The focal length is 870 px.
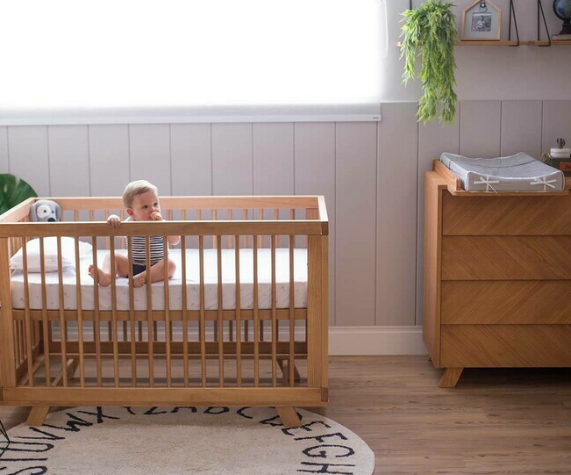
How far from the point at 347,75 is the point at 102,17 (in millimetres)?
1005

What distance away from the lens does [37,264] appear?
2.88 meters

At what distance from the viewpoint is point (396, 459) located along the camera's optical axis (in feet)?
8.59

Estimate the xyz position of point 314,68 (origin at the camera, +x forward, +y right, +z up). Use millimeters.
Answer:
(3515, 117, 679)

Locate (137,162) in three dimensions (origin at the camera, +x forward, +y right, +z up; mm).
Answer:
(3537, -601, 302)

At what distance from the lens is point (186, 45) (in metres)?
3.49

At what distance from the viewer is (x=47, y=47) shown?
3481 millimetres

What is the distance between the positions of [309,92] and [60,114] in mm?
1004

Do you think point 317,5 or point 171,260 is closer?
point 171,260

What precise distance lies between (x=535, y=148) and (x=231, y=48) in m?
1.29

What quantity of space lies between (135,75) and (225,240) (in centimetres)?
76

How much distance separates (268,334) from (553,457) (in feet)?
4.65

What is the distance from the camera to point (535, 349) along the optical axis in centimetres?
316

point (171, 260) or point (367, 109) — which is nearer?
point (171, 260)

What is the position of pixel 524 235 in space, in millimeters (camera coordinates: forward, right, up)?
(3081, 847, 6)

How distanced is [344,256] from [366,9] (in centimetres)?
100

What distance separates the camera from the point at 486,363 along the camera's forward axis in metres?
3.18

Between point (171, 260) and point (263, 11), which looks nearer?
point (171, 260)

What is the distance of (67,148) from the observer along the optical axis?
353 centimetres

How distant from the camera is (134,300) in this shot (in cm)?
279

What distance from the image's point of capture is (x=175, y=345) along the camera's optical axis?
317 cm
